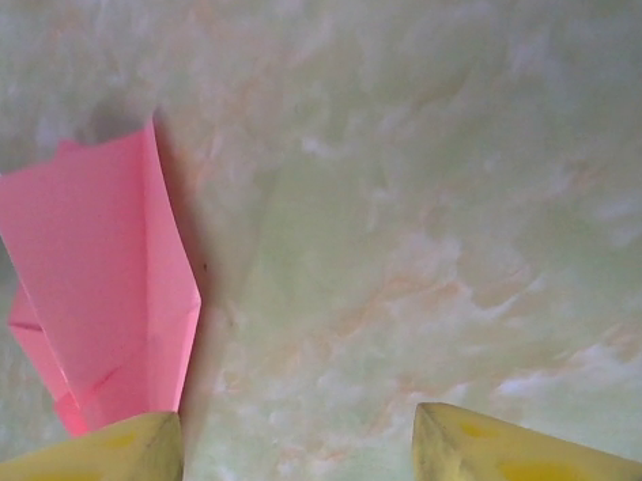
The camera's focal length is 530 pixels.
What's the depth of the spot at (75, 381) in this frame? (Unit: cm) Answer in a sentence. The z-distance from the camera to the spot at (75, 381) is 22.3 cm.
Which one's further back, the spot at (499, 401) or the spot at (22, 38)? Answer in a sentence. In terms of distance to the camera, between the spot at (499, 401) and the spot at (22, 38) the larger belongs to the spot at (22, 38).
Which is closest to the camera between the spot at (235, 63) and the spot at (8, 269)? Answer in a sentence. Of the spot at (235, 63) and the spot at (8, 269), the camera is closer to the spot at (235, 63).
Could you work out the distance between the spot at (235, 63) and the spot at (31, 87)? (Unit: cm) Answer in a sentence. The estimated distance from the spot at (31, 87) to the spot at (235, 63) is 15.8 cm.
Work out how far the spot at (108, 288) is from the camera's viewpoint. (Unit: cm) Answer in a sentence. Measured from the camera, the spot at (108, 288) is 23.3 cm away.
